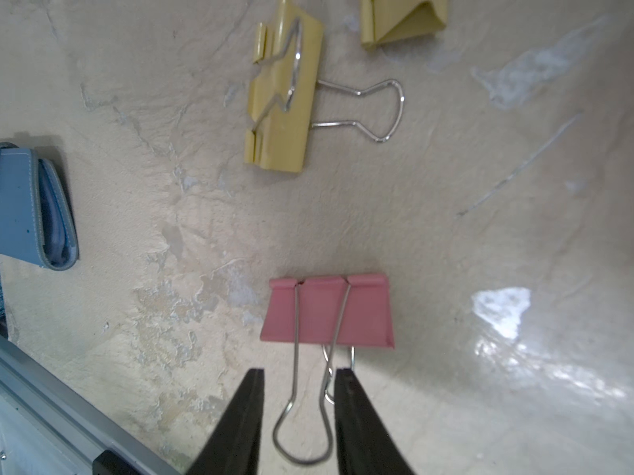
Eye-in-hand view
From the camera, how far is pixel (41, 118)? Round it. 0.16 m.
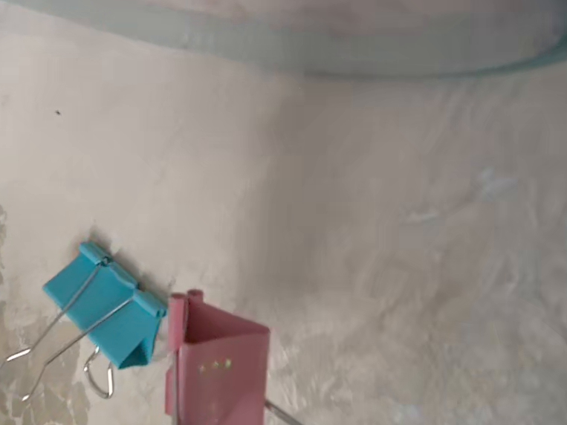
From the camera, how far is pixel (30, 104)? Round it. 0.24 m.
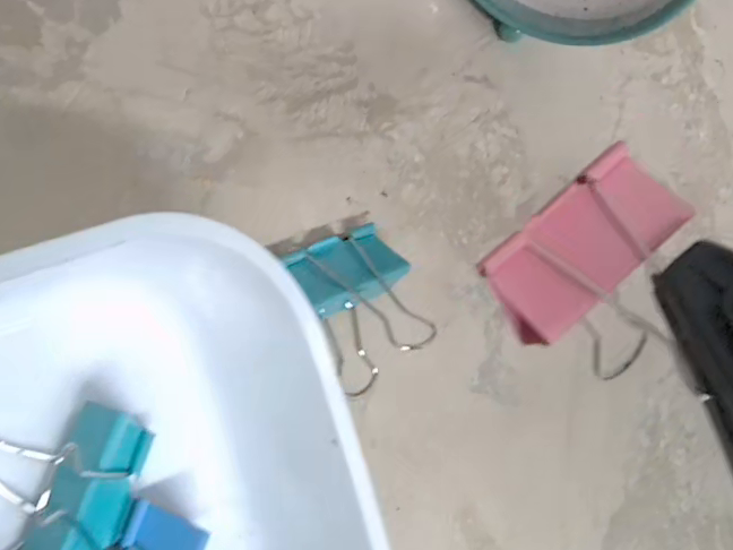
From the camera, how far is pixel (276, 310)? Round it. 0.22 m.
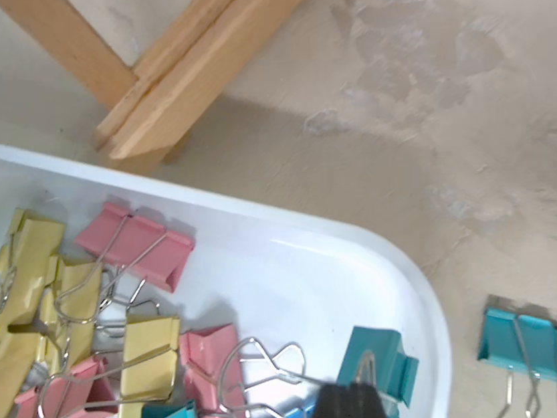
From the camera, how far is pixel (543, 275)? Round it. 0.23 m.
